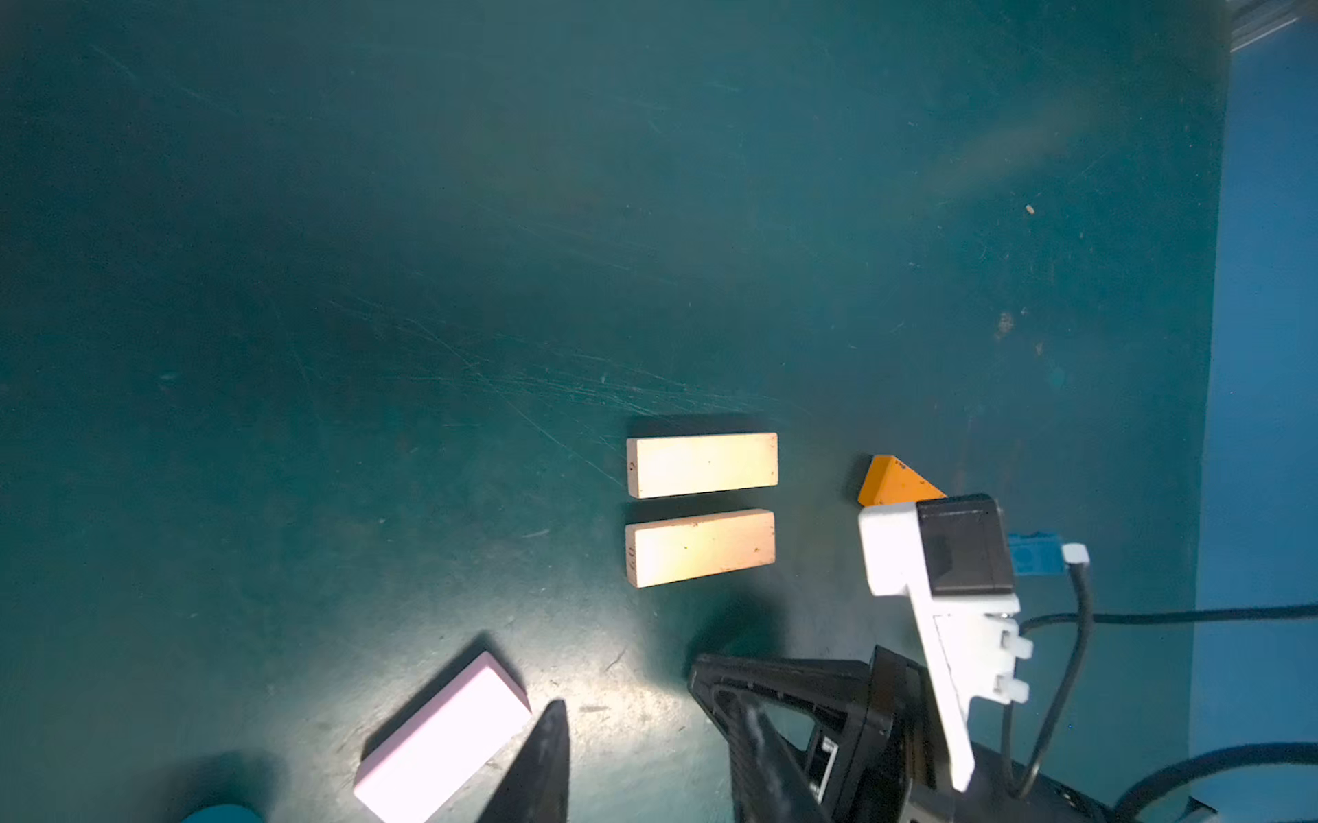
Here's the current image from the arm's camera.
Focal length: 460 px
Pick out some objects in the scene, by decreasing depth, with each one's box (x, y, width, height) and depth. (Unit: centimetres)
orange block: [858, 455, 88, 51], 25.7 cm
wooden rectangular block: [625, 509, 150, 79], 20.9 cm
wooden rectangular block: [627, 433, 151, 65], 20.8 cm
pink rectangular block: [354, 652, 177, 171], 17.5 cm

